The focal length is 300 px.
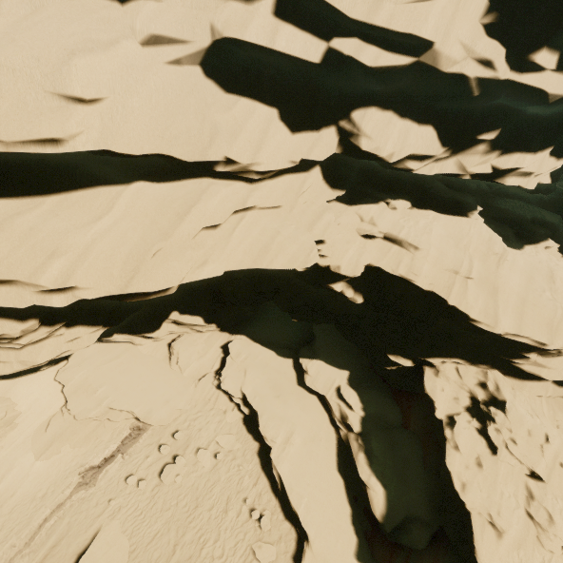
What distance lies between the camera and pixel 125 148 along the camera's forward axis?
668 centimetres

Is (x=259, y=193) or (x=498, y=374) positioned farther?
(x=498, y=374)

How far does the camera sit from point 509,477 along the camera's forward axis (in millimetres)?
11111

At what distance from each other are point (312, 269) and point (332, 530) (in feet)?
35.4

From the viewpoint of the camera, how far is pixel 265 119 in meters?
8.62

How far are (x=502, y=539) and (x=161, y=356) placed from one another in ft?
58.6

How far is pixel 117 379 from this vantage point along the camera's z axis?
57.2 ft

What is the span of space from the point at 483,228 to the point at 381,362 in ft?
25.9

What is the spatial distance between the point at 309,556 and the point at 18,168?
16225mm

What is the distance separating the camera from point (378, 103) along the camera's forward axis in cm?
897

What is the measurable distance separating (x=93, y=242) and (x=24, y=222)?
63.6 inches

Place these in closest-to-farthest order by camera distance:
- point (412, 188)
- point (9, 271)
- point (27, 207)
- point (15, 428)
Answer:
1. point (9, 271)
2. point (27, 207)
3. point (412, 188)
4. point (15, 428)

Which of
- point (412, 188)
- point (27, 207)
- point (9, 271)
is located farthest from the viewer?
point (412, 188)

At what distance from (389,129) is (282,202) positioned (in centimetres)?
374

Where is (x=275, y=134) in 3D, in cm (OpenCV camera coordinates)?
(-19, -423, 874)

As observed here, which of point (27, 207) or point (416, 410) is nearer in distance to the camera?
point (27, 207)

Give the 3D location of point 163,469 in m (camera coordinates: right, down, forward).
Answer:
(-5.91, 9.35, 15.03)

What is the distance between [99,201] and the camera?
25.3ft

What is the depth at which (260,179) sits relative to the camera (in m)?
9.50

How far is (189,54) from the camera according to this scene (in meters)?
7.14

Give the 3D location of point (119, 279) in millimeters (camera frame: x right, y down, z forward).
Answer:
(-3855, -57, 7129)

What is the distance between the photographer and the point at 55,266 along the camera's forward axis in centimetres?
683

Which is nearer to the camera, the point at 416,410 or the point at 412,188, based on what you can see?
the point at 412,188
